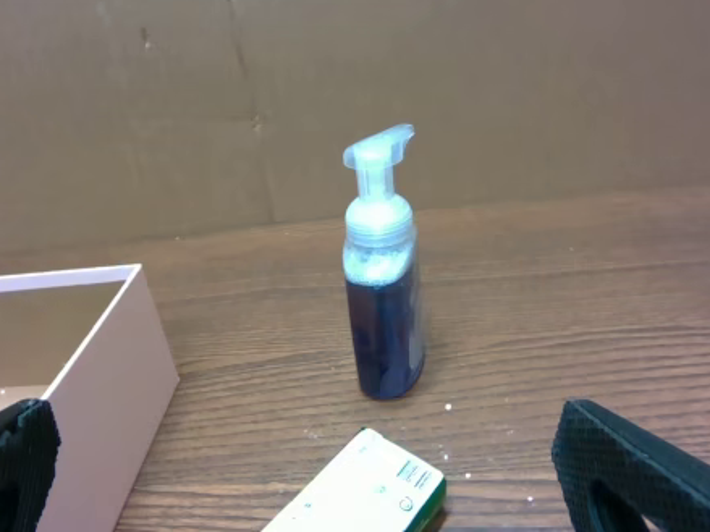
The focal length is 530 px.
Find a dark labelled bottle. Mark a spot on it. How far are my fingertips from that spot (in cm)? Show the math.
Where the fingertips would meet: at (296, 431), depth ~ 9.5 cm
Dark labelled bottle: at (379, 251), depth ~ 30.9 cm
Forward = object depth - fingertip depth = 30.9 - 9.5 = 21.4 cm
Right of the fingertips ~ 4.8 cm
Down from the fingertips ~ -2.7 cm
Distance = sqrt(forward**2 + right**2 + down**2) = sqrt(21.4**2 + 4.8**2 + (-2.7)**2) = 22.1 cm
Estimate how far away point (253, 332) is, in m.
0.452
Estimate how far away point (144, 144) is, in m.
0.617
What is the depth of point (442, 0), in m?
0.521
